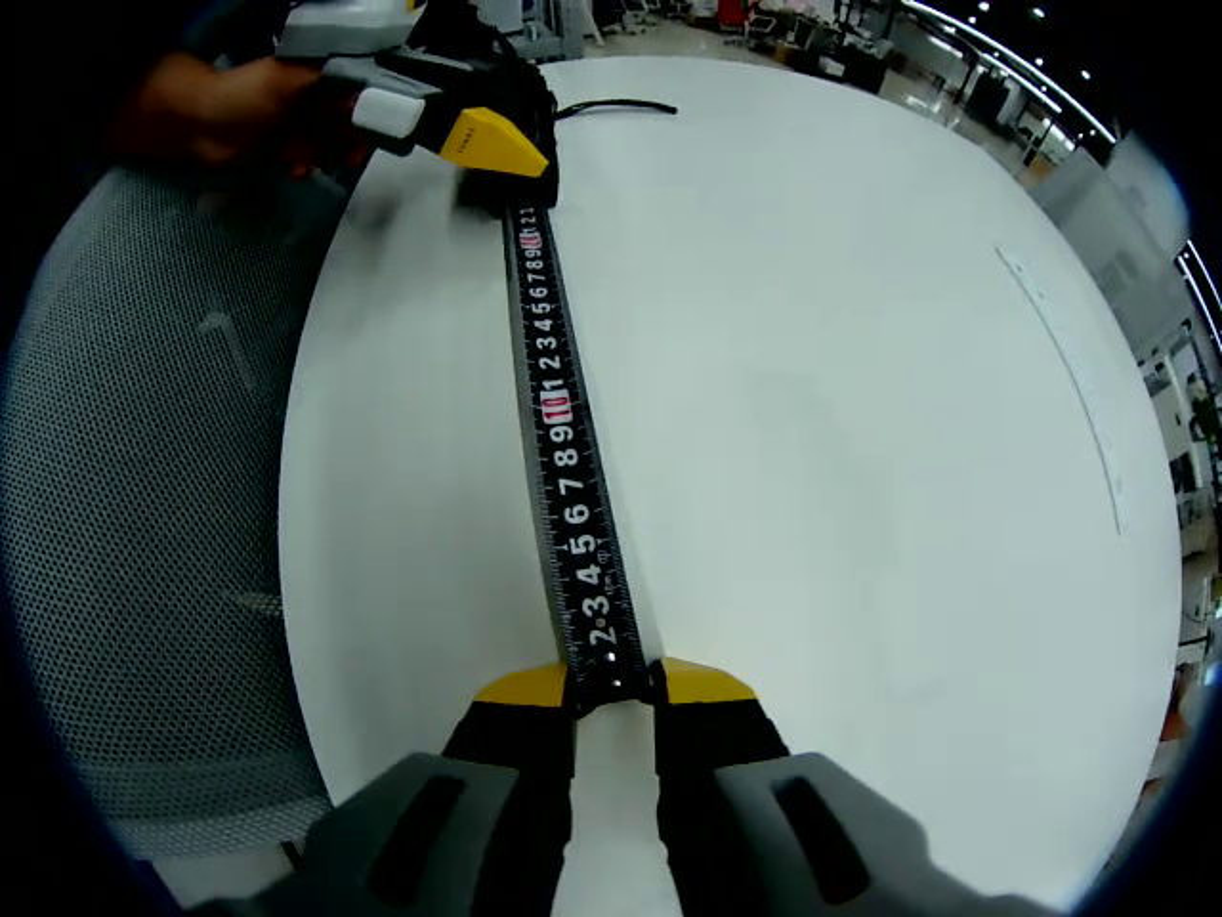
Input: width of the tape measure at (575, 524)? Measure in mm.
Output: Something like 24 millimeters.
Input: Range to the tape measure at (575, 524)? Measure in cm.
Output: Roughly 12.6 centimeters.
